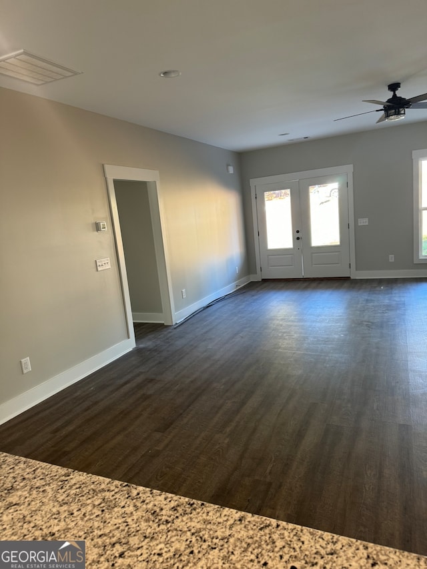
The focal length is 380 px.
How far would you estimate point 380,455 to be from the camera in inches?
89.8

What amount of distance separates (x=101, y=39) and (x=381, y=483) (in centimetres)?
329

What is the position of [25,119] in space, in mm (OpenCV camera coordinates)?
(-1693, -1486, 3383)

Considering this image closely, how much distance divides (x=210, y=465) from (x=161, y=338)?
9.34 ft

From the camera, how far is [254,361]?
13.0 ft

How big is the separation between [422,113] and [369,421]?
5.44 metres

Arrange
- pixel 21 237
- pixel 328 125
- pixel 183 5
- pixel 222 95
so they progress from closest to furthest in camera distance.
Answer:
pixel 183 5, pixel 21 237, pixel 222 95, pixel 328 125

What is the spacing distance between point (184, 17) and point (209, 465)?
2.85 metres

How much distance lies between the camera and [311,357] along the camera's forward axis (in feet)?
12.8

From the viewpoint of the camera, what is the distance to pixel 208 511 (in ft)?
2.57

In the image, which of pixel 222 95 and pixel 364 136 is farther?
pixel 364 136

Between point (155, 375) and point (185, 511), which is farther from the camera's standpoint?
point (155, 375)

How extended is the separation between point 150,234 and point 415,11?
404 centimetres

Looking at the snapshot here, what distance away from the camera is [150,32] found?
2.56 metres

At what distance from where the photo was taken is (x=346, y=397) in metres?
3.02

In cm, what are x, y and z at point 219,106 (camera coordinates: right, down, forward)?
(7, -211, 445)

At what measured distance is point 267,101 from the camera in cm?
445

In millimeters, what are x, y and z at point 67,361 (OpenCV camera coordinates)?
(-1485, 778, 3820)

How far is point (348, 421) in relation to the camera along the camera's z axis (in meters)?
2.70

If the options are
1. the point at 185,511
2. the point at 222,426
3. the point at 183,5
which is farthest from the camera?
the point at 222,426

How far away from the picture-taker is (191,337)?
16.3ft

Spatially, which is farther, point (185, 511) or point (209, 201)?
point (209, 201)

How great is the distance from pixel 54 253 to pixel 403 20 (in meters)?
3.47
